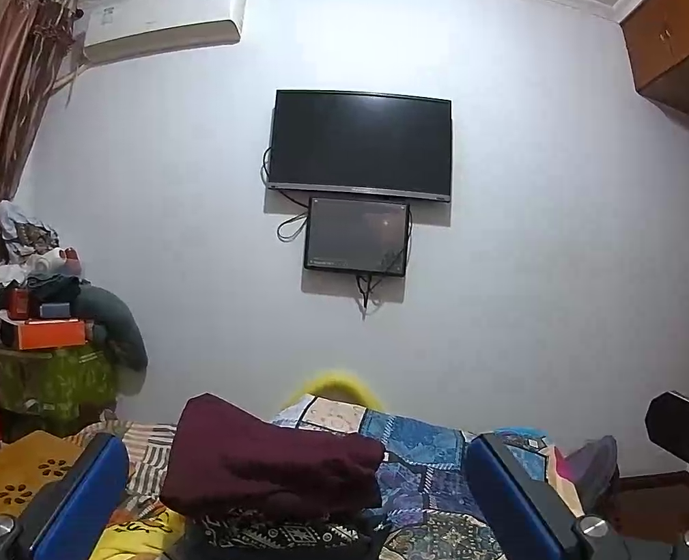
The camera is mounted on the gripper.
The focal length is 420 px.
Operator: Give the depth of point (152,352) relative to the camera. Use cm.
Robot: Roughly 167.5 cm from the viewpoint.
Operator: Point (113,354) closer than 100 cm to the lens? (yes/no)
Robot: No.
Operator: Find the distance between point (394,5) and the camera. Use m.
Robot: Point (394,5) sits about 1.629 m away.
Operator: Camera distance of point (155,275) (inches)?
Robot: Estimated at 65.8 in.
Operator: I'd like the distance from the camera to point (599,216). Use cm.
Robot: Approximately 162.0 cm.
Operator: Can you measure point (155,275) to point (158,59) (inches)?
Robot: About 41.6 in, straight-line.
